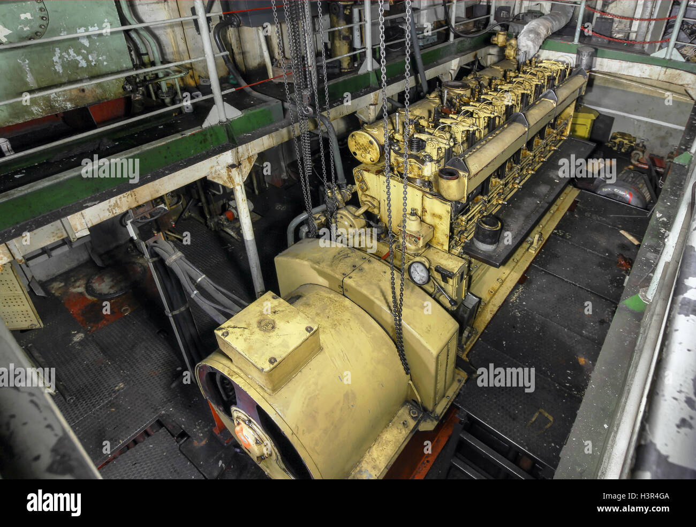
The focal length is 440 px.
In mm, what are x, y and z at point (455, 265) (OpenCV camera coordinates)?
(865, 17, 3535)

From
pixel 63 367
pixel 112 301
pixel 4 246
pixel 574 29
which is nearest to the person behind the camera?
pixel 4 246

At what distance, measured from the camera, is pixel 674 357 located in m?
0.82

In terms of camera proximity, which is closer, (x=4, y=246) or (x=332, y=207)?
(x=4, y=246)

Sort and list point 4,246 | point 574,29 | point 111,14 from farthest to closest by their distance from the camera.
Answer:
point 574,29 → point 111,14 → point 4,246

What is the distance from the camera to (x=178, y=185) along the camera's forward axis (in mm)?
3619

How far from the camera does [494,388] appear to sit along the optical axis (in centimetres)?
375

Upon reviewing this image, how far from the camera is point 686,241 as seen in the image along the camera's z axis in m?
1.11

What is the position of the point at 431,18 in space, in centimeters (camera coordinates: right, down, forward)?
(131, -386, 692)

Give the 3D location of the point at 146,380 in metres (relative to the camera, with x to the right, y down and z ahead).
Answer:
(-1.99, 1.16, 4.33)

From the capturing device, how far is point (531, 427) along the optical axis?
11.4 ft

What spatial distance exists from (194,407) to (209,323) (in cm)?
111

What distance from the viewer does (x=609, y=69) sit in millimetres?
5473

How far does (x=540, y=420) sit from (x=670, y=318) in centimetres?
299

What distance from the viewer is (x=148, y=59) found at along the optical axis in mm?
4723

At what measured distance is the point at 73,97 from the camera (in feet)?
11.6

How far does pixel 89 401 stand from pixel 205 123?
2.81 metres

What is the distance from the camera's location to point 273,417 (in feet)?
7.57

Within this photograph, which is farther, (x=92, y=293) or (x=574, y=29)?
(x=574, y=29)

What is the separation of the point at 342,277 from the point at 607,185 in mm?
4266

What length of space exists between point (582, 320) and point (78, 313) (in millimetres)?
5467

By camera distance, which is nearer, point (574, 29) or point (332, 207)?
point (332, 207)

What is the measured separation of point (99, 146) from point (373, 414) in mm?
3073
